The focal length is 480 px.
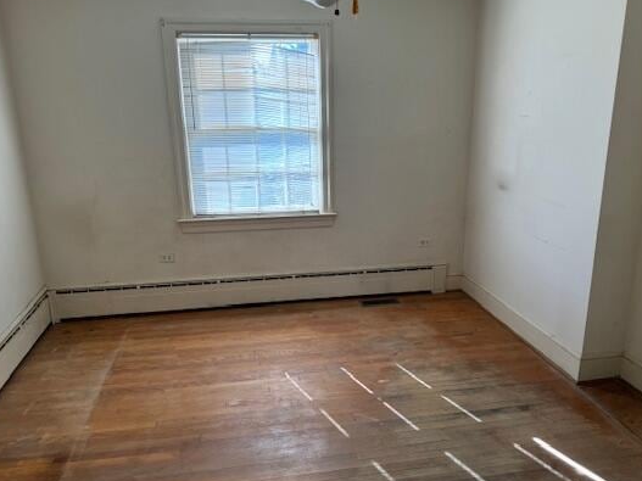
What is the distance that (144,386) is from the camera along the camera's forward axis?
111 inches

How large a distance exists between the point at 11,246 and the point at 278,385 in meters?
2.01

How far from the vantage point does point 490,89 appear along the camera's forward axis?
3.69m

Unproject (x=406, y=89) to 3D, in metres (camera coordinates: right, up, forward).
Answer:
(0.68, 1.20, 3.83)

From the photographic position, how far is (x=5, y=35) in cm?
329

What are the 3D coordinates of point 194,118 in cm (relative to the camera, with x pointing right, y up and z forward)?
(-97, 93, 366)

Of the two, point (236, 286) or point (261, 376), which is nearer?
point (261, 376)

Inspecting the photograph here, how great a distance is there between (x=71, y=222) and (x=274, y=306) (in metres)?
1.71

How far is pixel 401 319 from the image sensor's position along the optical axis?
12.2 ft

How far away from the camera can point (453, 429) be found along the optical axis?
7.84 feet

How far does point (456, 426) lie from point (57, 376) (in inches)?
94.7

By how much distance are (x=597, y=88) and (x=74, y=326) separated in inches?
152

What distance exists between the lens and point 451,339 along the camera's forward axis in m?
3.38

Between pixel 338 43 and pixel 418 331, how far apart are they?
89.0 inches

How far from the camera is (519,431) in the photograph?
236 cm

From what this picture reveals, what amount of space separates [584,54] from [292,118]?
6.58 ft

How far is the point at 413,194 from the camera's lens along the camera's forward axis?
13.3 ft

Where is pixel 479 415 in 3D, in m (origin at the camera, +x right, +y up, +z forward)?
(0.84, -0.93, 2.50)

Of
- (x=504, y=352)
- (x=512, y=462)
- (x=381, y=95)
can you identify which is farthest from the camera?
(x=381, y=95)

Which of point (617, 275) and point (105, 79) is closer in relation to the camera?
point (617, 275)

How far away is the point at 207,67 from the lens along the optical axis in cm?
358

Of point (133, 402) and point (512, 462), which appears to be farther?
point (133, 402)

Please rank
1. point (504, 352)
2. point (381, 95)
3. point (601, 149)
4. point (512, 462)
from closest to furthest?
point (512, 462) → point (601, 149) → point (504, 352) → point (381, 95)
